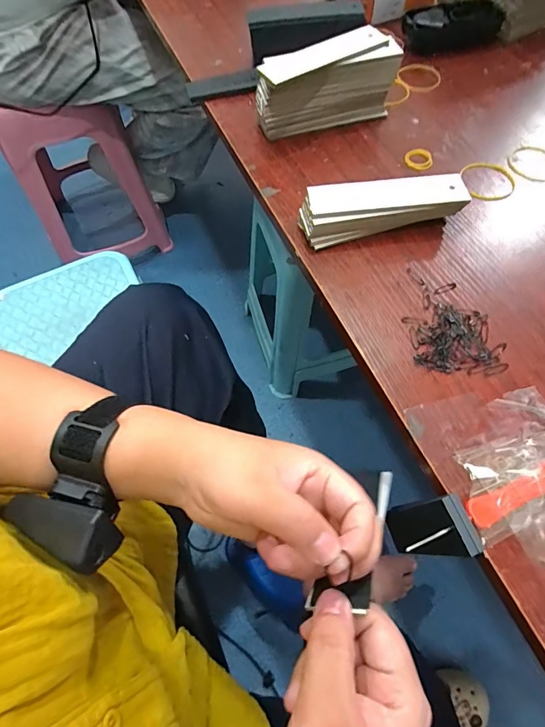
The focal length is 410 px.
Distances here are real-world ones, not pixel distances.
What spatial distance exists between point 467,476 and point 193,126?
1.015 metres

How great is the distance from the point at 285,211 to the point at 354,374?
0.951 meters

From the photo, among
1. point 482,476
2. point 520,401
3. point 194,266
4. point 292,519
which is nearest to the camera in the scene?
point 292,519

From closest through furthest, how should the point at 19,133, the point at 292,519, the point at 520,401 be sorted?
the point at 292,519
the point at 520,401
the point at 19,133

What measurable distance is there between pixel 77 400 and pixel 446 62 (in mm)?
535

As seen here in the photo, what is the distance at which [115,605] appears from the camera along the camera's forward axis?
28.3 cm

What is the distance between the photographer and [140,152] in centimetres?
108.9

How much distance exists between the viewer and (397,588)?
0.675m

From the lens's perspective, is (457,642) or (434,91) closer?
(434,91)

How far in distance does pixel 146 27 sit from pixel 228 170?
0.597 m

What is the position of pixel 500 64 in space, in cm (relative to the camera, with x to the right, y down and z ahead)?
(26.2, -34.3, 46.7)

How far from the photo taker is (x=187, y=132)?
994mm

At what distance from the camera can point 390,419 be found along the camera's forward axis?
1016 millimetres

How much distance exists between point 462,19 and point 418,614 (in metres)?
1.014

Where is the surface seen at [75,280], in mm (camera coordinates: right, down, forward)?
(-331, -138, 683)

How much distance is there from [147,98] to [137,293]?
70.0cm

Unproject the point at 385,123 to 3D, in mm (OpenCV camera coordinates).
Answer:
(116, -246, 417)

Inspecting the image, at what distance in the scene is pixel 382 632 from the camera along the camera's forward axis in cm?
20.3

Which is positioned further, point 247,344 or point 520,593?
point 247,344

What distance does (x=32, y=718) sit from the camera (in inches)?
7.11

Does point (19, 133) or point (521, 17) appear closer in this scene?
point (521, 17)

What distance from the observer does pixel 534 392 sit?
26.9cm

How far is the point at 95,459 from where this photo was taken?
245 millimetres
